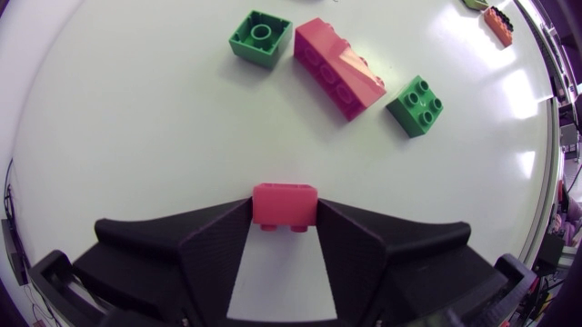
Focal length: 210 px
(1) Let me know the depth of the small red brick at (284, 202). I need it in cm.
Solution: 9.0 cm.
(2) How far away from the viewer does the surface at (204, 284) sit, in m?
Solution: 0.046 m.
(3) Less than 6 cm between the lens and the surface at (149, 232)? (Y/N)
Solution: Y.
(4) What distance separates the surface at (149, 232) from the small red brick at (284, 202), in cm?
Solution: 5.9 cm.
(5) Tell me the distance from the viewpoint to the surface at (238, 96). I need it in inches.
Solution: 5.4 in.
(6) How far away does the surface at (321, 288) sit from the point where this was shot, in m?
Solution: 0.119 m.
